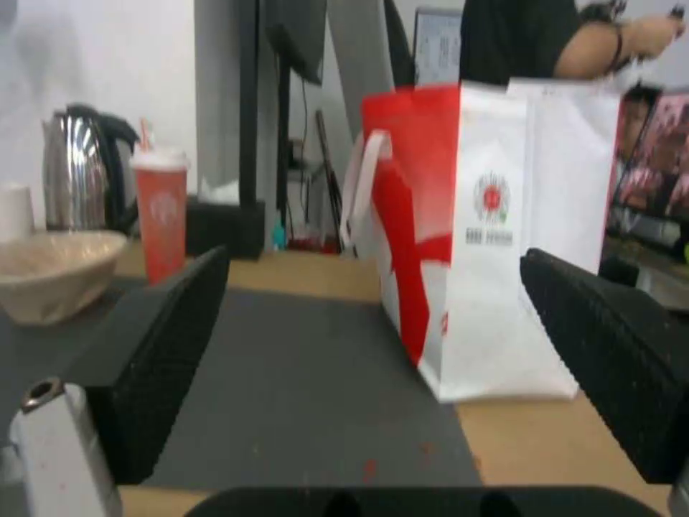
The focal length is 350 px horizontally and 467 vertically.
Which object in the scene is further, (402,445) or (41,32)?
(41,32)

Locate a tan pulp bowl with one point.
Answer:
(54,272)

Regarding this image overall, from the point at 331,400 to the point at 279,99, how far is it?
49.29 inches

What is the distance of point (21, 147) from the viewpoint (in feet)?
2.878

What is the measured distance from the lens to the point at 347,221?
54.3 cm

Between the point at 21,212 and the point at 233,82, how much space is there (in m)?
0.552

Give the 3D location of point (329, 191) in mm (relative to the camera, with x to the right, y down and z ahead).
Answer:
(-155, -448, 3153)

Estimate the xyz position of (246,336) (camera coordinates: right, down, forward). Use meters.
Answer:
(-0.150, 0.089, 0.525)

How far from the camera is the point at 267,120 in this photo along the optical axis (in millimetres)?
1321

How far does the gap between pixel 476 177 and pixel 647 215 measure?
1.405m

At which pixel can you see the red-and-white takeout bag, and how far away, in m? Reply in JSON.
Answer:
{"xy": [474, 236], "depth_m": 0.409}

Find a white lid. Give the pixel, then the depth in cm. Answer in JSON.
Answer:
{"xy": [159, 159], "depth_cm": 54.1}

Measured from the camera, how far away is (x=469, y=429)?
0.395 metres

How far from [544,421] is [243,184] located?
86.9 cm

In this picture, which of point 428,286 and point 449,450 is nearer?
point 449,450

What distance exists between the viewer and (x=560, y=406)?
0.451 m

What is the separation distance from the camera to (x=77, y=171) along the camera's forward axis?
0.756 meters

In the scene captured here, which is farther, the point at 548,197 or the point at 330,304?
the point at 330,304

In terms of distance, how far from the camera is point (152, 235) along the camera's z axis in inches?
22.15

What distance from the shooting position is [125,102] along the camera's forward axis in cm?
85.3
